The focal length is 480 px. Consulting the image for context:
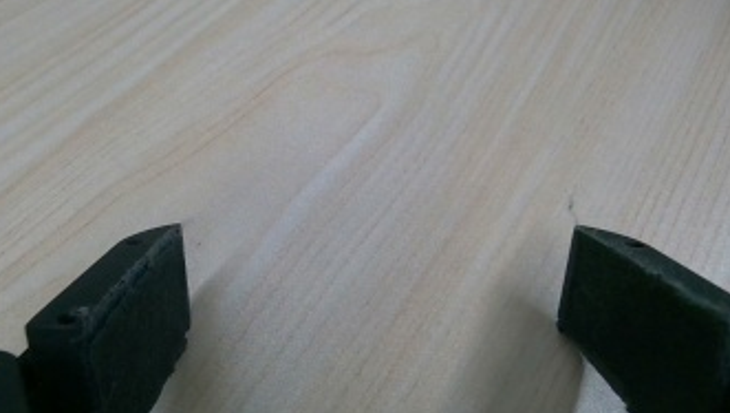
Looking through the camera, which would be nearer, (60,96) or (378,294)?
(378,294)

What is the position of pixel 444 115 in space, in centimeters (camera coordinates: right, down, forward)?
(2.1, -2.4, 13.2)

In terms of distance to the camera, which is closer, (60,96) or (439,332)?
(439,332)

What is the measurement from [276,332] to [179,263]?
2.7cm

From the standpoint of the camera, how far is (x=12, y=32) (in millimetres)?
141

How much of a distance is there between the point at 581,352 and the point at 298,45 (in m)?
0.110

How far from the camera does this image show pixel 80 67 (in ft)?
0.443

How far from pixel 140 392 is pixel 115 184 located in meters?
0.065

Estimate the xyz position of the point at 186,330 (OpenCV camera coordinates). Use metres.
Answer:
(-0.037, 0.026, 0.096)

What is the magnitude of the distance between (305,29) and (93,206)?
0.080 metres

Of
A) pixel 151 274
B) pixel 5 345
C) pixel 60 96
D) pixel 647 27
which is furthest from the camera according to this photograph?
pixel 647 27

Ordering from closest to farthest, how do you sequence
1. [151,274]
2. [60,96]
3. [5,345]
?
[151,274] < [5,345] < [60,96]

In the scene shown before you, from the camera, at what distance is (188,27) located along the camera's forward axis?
0.145 meters

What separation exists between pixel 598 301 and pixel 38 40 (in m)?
0.164

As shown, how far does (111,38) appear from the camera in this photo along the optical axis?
5.56 inches

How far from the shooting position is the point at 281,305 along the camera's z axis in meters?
0.103

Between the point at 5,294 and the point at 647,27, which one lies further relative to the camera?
the point at 647,27

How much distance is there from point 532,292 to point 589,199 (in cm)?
3.1

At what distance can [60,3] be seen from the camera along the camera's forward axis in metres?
0.149

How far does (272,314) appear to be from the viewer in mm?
102

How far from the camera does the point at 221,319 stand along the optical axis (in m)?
0.101

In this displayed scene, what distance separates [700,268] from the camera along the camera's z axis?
11.3cm

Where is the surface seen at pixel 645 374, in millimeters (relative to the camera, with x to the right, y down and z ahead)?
(42, 26, 74)
